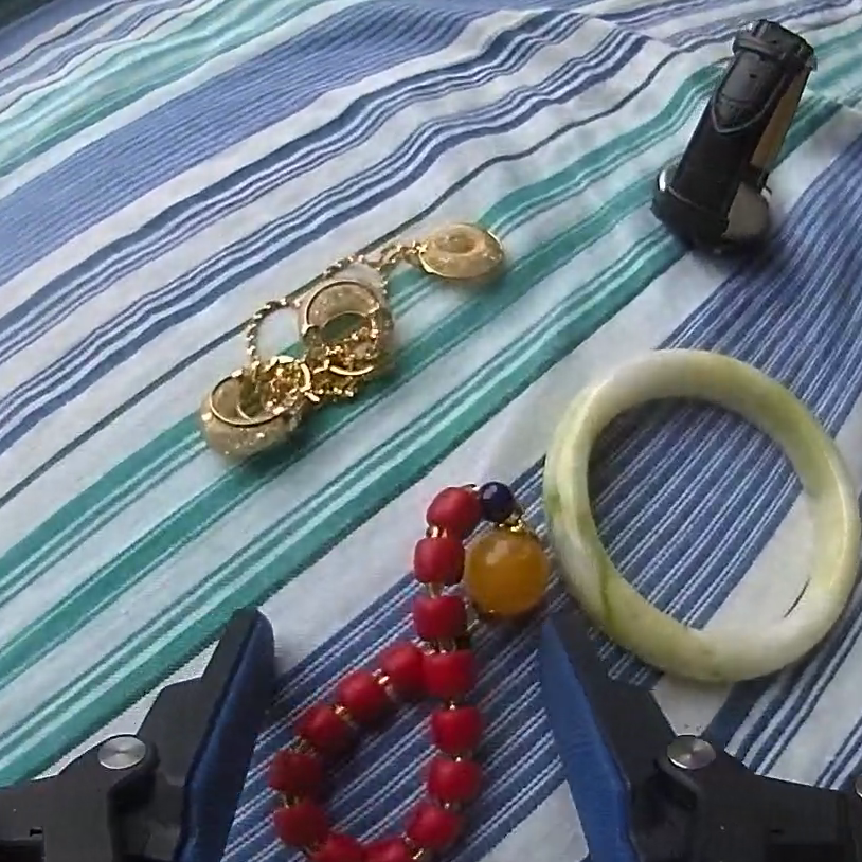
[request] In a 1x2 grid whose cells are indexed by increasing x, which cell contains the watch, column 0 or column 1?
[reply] Column 1.
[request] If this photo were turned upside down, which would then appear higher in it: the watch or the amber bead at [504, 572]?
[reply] The amber bead.
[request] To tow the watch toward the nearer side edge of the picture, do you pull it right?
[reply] Yes.
